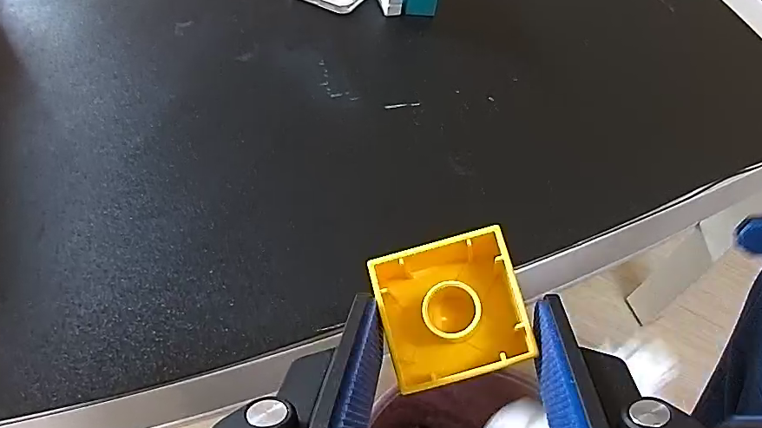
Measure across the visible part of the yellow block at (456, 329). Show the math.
Physical size ≈ 3.2 cm
Endpoints: (432, 243), (471, 379)
Size in the image = √((471 - 432)² + (379 - 243)²) = 141 px
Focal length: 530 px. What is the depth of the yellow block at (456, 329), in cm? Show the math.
Distance from the camera = focal length · physical size / size in the image = 530 · 3.2 / 141 = 12.0 cm
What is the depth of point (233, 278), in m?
0.20
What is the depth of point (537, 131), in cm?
28.5
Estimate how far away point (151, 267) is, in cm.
19.2
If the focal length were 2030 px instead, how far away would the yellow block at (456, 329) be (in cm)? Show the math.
Distance from the camera = focal length · physical size / size in the image = 2030 · 3.2 / 141 = 46.1 cm
